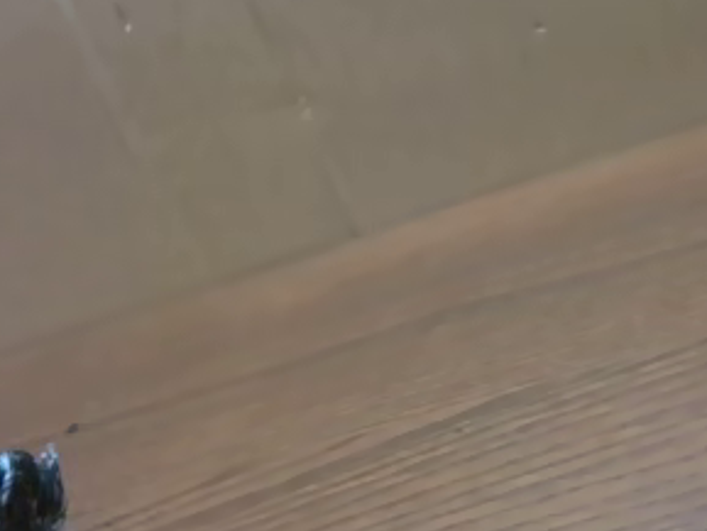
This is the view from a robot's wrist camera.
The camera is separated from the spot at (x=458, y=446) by 394 millimeters.
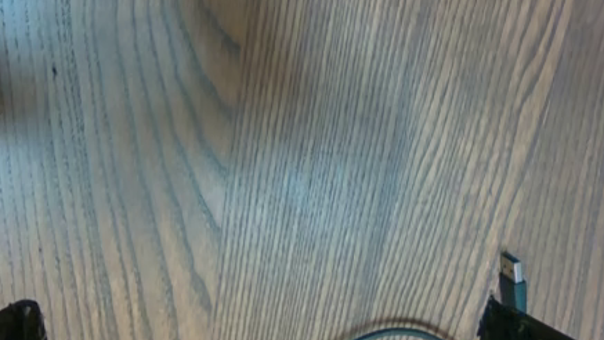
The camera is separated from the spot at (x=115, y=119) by 213 millimeters.
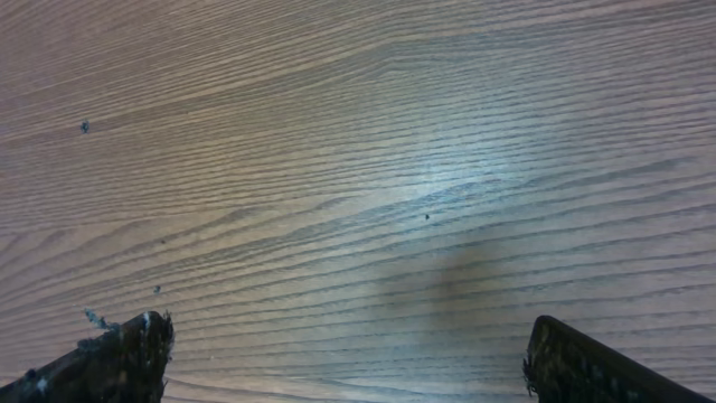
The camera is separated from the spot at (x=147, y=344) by 82 millimeters.
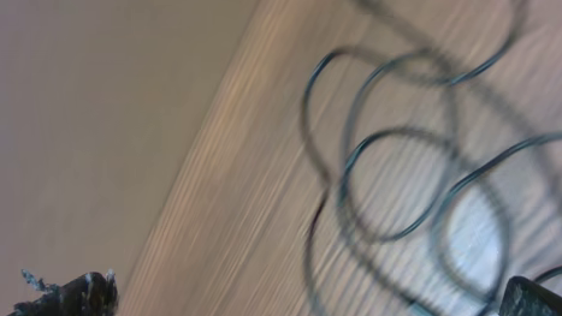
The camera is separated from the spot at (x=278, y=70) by 459 millimeters.
